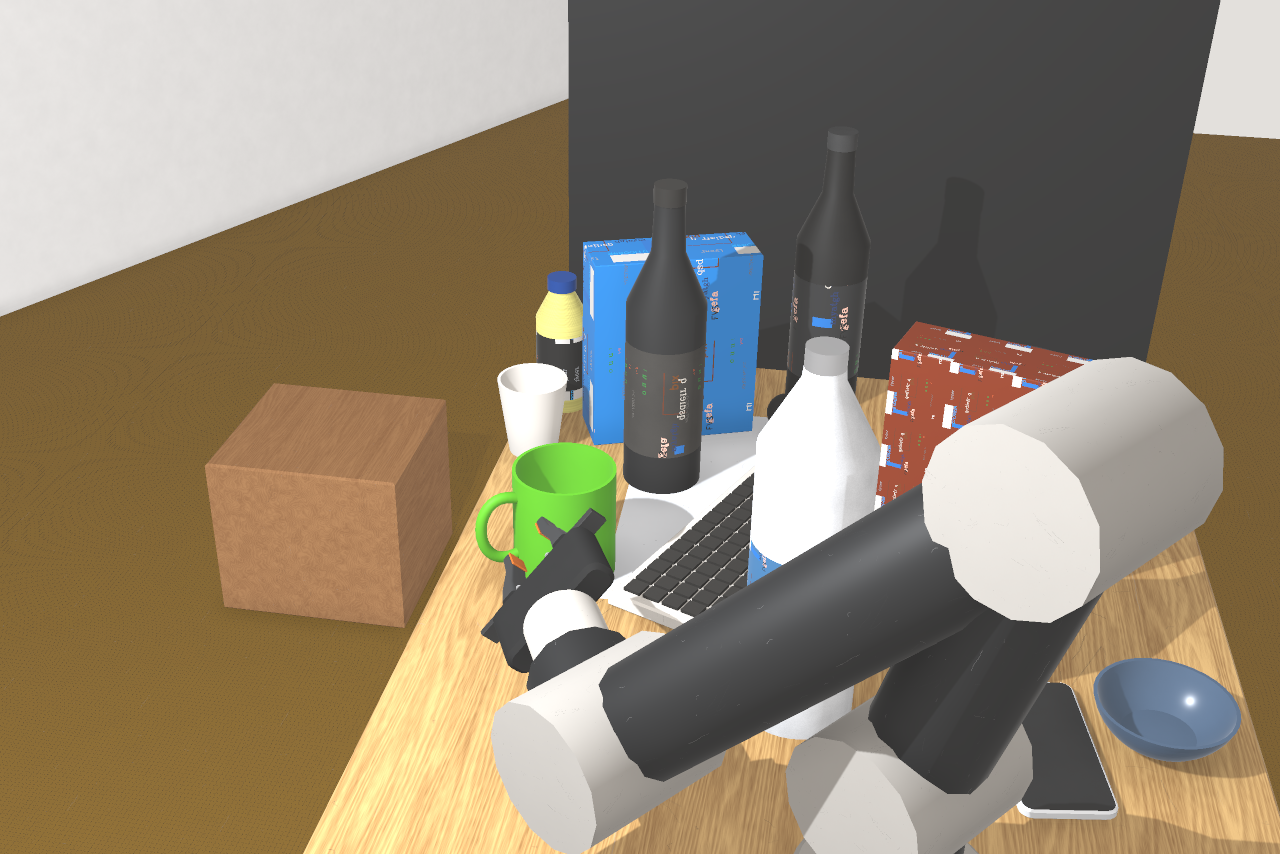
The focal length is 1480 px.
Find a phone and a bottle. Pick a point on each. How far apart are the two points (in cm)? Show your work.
Phone: pixel (1064, 762), depth ≈ 110.0 cm
Bottle: pixel (831, 263), depth ≈ 150.0 cm
Gap in the image plane ≈ 43.2 cm
Depth gap = 150.0 − 110.0 = 40.0 cm
Total distance = √(gap in the image plane² + depth gap²) = √(43.2² + 40.0²) = 58.9 cm
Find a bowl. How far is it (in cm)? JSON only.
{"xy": [1165, 709], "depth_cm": 116.0}
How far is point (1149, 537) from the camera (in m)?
0.711
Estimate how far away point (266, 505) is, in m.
2.674
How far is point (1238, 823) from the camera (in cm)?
106.0
